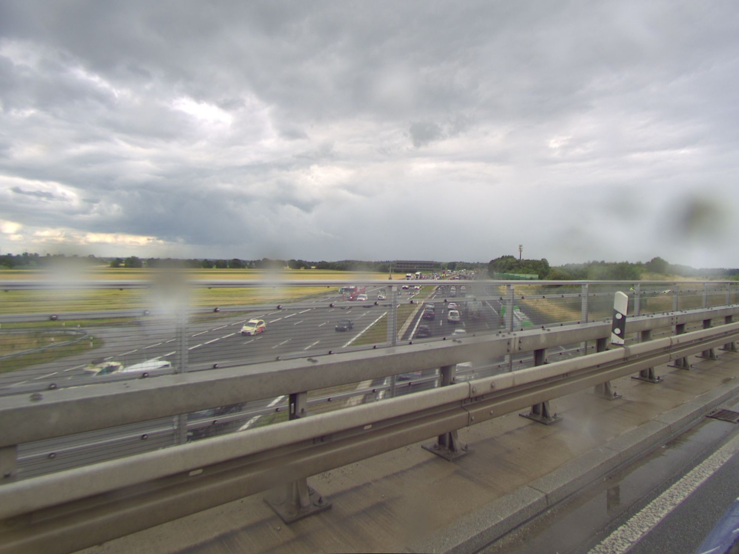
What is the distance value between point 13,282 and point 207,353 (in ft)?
150

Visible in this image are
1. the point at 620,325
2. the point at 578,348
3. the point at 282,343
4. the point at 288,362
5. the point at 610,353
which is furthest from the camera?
the point at 282,343

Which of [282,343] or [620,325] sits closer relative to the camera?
[620,325]

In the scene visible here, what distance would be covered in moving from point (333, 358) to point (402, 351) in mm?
9046

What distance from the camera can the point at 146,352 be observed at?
1762 inches

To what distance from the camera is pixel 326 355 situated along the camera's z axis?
46852 millimetres

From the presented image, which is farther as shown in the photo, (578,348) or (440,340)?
(440,340)

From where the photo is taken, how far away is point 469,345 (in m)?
54.0

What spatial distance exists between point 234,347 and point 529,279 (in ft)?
152

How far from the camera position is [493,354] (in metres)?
45.2

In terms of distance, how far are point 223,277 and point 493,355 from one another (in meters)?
44.4

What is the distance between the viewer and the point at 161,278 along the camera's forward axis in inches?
124

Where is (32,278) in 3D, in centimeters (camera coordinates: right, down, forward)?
(-195, 1, 272)

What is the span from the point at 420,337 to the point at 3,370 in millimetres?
39642

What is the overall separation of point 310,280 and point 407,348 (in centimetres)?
4590

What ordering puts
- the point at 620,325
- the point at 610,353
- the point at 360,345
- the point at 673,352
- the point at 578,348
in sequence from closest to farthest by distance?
the point at 620,325 < the point at 673,352 < the point at 578,348 < the point at 610,353 < the point at 360,345

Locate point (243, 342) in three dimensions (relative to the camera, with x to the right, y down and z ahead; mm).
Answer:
(-13984, 7056, 51685)

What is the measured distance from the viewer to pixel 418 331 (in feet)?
183

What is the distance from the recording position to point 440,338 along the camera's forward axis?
2238 inches

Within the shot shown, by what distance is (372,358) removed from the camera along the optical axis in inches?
1576

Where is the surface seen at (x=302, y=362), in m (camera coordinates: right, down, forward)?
(-5.61, 6.94, 39.15)

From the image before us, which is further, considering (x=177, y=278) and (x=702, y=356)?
(x=702, y=356)

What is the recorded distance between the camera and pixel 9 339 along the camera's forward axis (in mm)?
51773
